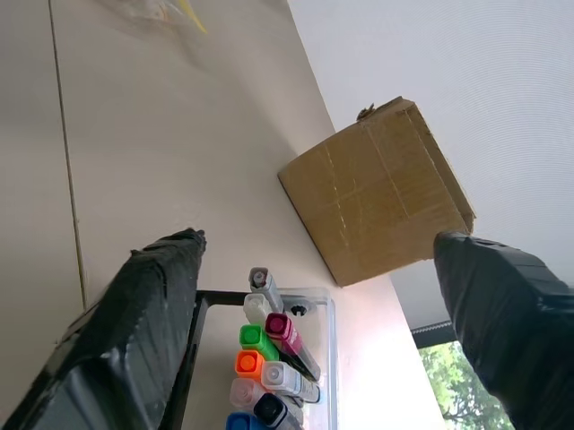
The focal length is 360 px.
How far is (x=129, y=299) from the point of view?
0.201ft

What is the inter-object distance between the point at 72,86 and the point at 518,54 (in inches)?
28.71

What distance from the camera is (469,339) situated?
7.9cm

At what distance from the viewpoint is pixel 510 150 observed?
68.1 cm

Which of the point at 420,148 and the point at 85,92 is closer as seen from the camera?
the point at 85,92

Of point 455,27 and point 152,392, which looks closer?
point 152,392

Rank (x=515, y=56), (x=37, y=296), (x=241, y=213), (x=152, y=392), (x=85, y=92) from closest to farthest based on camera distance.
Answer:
(x=152, y=392), (x=37, y=296), (x=85, y=92), (x=241, y=213), (x=515, y=56)

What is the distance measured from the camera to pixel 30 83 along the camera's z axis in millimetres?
190

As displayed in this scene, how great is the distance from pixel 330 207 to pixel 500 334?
0.925ft

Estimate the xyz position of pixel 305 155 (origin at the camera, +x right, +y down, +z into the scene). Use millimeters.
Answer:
(23, -58, 348)

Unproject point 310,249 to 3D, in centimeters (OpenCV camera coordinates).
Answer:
(2.9, 3.5, 35.7)

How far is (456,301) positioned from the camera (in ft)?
0.278

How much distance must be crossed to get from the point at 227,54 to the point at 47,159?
10.42 inches

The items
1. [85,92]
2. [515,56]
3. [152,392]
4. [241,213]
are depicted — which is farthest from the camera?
[515,56]

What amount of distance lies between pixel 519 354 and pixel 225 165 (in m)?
0.263

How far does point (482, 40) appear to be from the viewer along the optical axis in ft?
2.121

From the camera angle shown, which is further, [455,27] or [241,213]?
[455,27]

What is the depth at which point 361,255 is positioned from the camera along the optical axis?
34.9 centimetres

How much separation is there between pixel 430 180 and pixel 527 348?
0.257m

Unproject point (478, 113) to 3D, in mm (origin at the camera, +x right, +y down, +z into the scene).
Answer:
(381, -197, 680)

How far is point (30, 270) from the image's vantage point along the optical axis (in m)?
0.152

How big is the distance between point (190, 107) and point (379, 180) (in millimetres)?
177

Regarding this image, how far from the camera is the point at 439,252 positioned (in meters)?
0.094
